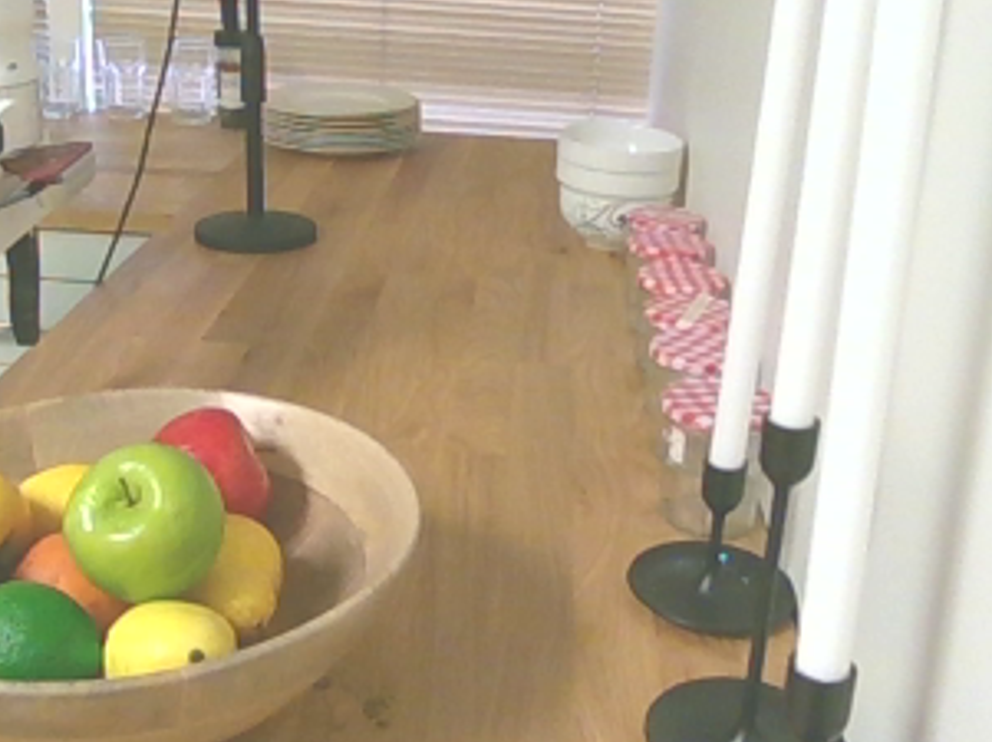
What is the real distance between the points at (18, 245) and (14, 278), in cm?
2.8
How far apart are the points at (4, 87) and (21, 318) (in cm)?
20.8
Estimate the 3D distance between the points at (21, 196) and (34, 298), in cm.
9.4
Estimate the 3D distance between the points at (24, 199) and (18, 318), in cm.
10.7
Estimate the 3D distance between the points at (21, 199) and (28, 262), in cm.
6.2
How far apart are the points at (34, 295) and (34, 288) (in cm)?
0.5
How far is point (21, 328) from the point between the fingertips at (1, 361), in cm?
4.2
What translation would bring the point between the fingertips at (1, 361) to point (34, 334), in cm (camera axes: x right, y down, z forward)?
1.4, -1.9, 3.5
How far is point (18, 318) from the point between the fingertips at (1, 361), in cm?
4.5
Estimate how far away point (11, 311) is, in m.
1.022
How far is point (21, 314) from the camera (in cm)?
102.2
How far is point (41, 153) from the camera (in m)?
1.005
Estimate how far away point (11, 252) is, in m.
1.005
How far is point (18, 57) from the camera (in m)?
0.897
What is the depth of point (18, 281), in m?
1.013
